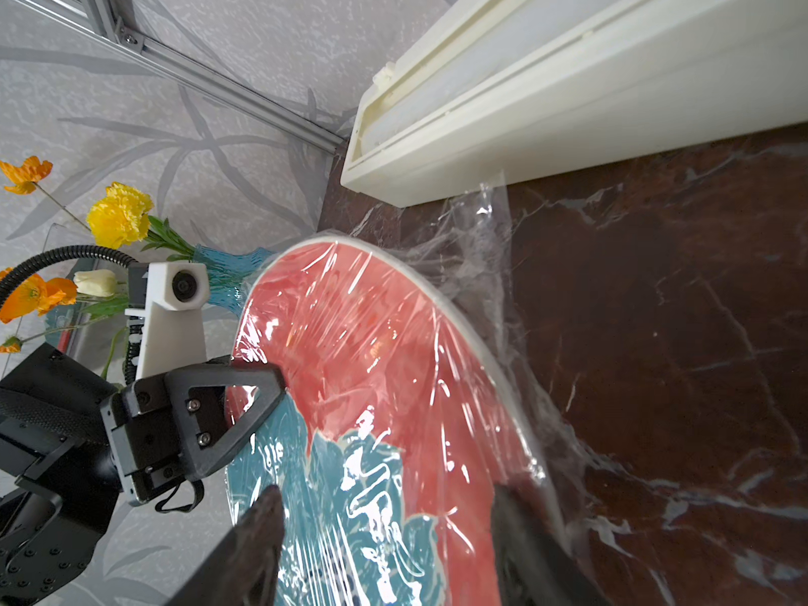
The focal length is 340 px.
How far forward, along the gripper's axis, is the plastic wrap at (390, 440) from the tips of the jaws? 0.032 m
